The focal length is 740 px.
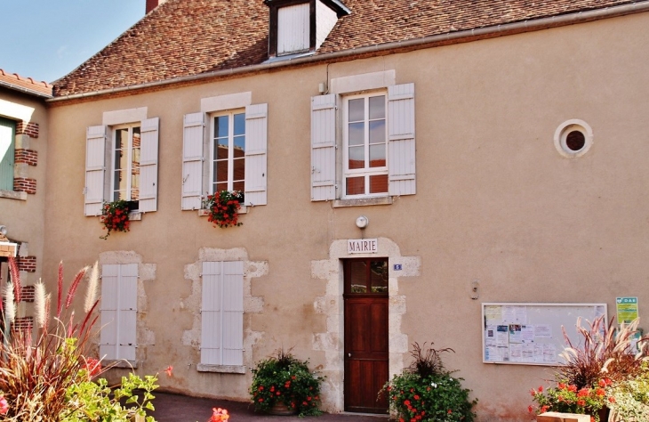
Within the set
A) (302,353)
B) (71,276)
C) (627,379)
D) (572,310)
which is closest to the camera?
(627,379)

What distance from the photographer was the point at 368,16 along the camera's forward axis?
10336 mm

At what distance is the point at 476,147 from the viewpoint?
8688 millimetres

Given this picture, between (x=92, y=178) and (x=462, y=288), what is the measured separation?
586cm

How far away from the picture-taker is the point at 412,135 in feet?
29.6

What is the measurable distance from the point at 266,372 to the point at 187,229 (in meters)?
2.42

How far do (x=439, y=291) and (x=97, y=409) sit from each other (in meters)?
5.45

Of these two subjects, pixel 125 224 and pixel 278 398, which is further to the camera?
pixel 125 224

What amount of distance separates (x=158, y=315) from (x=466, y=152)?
4885 millimetres

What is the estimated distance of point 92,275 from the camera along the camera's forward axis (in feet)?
12.0

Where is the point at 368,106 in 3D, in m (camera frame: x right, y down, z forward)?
(0.57, -1.35, 9.58)

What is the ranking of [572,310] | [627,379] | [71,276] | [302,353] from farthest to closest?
[71,276], [302,353], [572,310], [627,379]

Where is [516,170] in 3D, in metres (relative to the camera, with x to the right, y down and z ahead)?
(2.19, -0.46, 8.46)

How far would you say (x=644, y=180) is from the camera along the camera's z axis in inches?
308

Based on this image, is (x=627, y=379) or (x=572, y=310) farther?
(x=572, y=310)

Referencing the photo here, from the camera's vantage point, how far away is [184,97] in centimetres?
1073

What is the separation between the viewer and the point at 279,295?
9.70 m

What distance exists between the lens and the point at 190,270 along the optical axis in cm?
1031

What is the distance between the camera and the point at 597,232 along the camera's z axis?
315 inches

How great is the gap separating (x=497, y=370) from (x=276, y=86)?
15.4ft

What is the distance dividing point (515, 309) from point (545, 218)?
1.07m

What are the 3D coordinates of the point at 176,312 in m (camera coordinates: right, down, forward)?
(-2.07, 1.42, 10.35)
